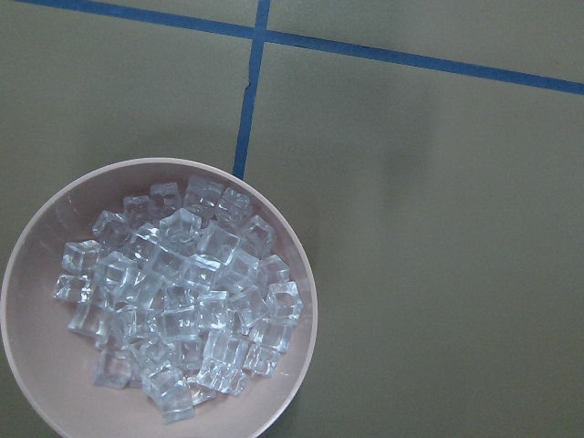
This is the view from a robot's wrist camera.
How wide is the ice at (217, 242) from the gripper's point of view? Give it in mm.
roughly 25 mm
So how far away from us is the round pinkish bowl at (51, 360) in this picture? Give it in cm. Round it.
roughly 30 cm
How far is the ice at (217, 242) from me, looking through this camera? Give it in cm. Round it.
roughly 31 cm
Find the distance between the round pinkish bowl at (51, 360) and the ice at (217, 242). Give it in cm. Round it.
roughly 14 cm
